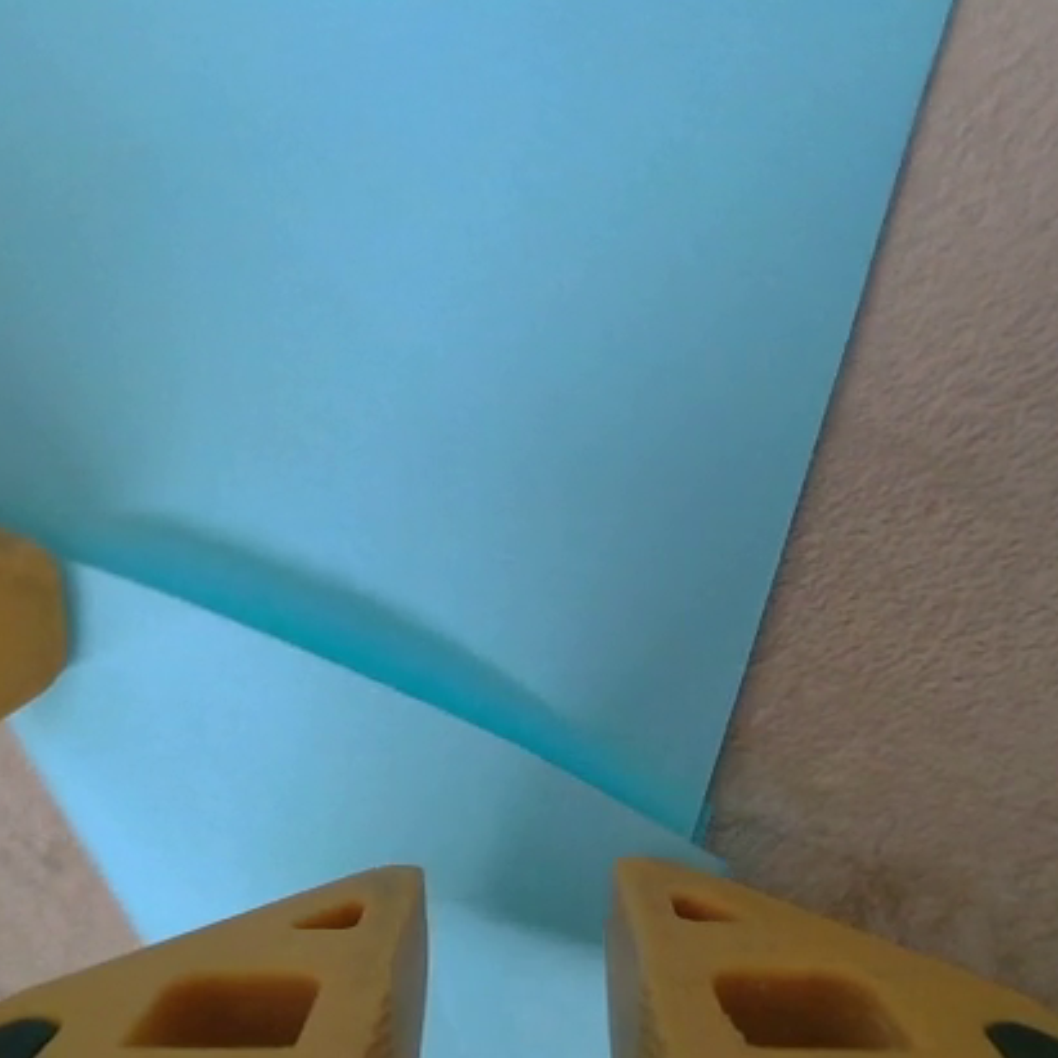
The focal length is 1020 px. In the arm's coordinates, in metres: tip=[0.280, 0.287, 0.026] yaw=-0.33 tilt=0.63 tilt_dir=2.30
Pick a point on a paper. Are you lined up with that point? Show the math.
Paper: at (379, 292)
Where the gripper would land if it went straight down: (570, 868)
Error right in the image ≈ -0.020 m
Error up in the image ≈ 0.056 m
Image right, in the arm's axes = (cos(yaw), sin(yaw)) = (cos(-0.33), sin(-0.33)) = (0.946, -0.324)
Image up, in the arm's axes = (-sin(yaw), cos(yaw)) = (0.324, 0.946)
Move = error right × image right + error up × image up = -0.020 × (0.946, -0.324) + 0.056 × (0.324, 0.946) = (-0.001, 0.059) m
New position = tip + move = (0.280, 0.287) + (-0.001, 0.059) = (0.279, 0.346) m
Length of the move = √((-0.001)² + 0.059²) = 0.059 m
Lined up (within 0.02 m)? 0.059 ≥ 0.02, so no
